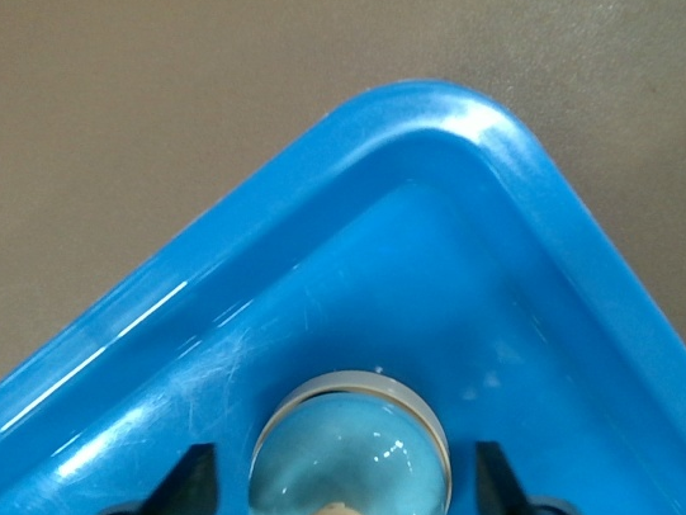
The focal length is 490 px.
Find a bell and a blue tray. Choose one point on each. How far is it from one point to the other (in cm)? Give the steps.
Bell: pixel (349, 466), depth ≈ 13.4 cm
Blue tray: pixel (476, 137), depth ≈ 12.5 cm
Difference across the image ≈ 9.4 cm
Depth difference = 13.4 - 12.5 = 0.9 cm
Straight-line distance = √(difference across the image² + depth difference²) = √(9.4² + 0.9²) = 9.4 cm
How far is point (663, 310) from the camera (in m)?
0.16
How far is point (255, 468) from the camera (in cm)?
14.7
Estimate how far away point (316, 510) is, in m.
0.13
